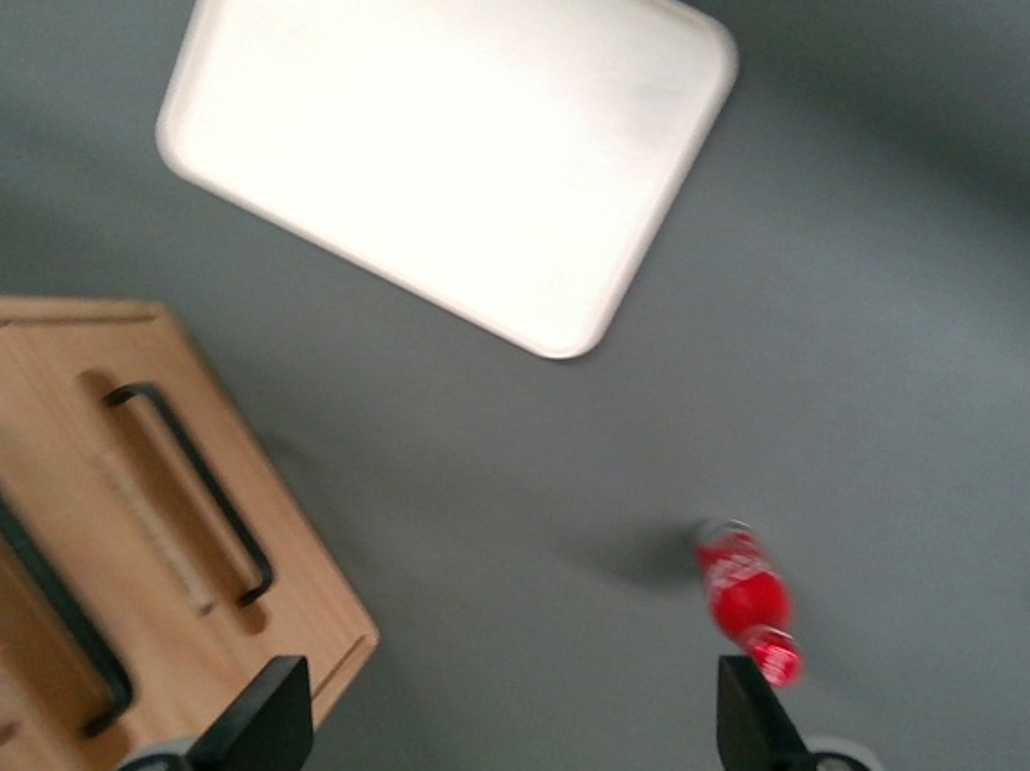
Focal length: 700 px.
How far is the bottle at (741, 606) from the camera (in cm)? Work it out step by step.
True size ≈ 5.0 cm
Endpoints: (716, 619), (784, 586)
Apparent size = √((784 - 716)² + (619 - 586)²) = 76 px
Distance = focal length · true size / apparent size = 700 · 5.0 / 76 = 46.1 cm
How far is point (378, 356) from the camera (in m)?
0.569
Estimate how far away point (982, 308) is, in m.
0.518
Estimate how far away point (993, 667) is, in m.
0.571
